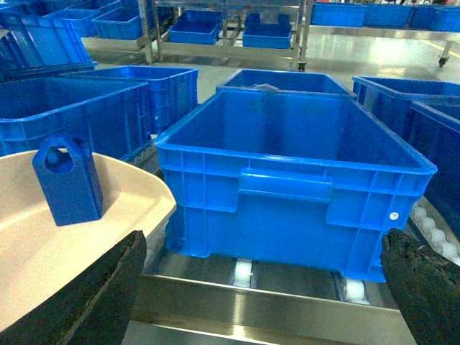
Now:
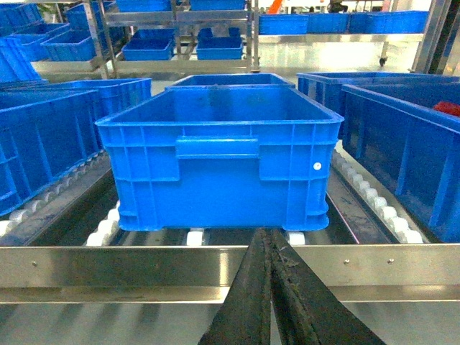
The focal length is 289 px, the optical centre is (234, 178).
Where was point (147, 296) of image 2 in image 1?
[189, 327]
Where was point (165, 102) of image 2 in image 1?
[217, 107]
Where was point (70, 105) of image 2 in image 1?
[120, 100]
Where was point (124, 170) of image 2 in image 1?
[179, 194]
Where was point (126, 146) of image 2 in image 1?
[184, 171]
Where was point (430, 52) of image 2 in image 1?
out of view
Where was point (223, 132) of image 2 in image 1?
[294, 169]
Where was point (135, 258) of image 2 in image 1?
[183, 291]
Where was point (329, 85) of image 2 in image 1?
[395, 100]
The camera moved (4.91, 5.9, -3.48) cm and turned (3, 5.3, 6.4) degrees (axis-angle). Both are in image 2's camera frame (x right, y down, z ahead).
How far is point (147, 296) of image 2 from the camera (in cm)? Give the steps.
Match in image 1: (189, 327)
Lens distortion: small
Without the rotation = (189, 327) rotated by (-3, -5.3, -6.4) degrees = (178, 355)
Disparity in y = 355 - 296 = 59 px
Pixels from centre = 355 - 178 = 177 px
Depth = (focal length · move down - pixels from centre · move ahead) / disparity = (289 · 5.9 - 177 · (-3.48)) / 59 = (1705.1 - (-615.96)) / 59 = 2321.06 / 59 = 39.3 cm
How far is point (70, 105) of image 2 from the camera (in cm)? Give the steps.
Match in image 1: (120, 100)
Lens distortion: small
Without the rotation = (120, 100) rotated by (-3, -5.3, -6.4) degrees = (82, 128)
Disparity in y = 128 - 105 = 23 px
Pixels from centre = 128 - 178 = -50 px
Depth = (focal length · move down - pixels from centre · move ahead) / disparity = (289 · 5.9 - (-50) · (-3.48)) / 23 = (1705.1 - 174) / 23 = 1531.1 / 23 = 66.6 cm
